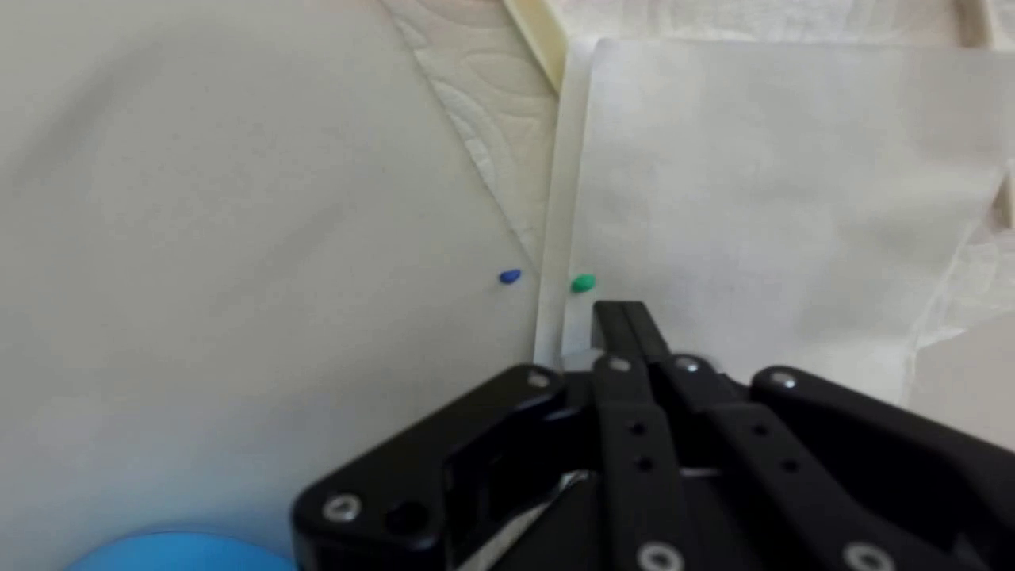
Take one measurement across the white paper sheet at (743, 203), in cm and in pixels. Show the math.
True span ≈ 12.6 cm
Endpoints: (579, 183), (970, 231)
Span in the image = √((970 - 579)² + (231 - 183)²) = 394 px
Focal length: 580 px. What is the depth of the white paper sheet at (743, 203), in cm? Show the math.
Depth = focal length × true span / span in the image = 580 × 12.6 / 394 = 18.5 cm
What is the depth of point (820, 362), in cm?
20.9
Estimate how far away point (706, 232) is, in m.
0.183
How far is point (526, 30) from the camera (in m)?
0.153
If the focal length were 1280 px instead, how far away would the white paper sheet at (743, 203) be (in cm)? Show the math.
Depth = focal length × true span / span in the image = 1280 × 12.6 / 394 = 40.9 cm
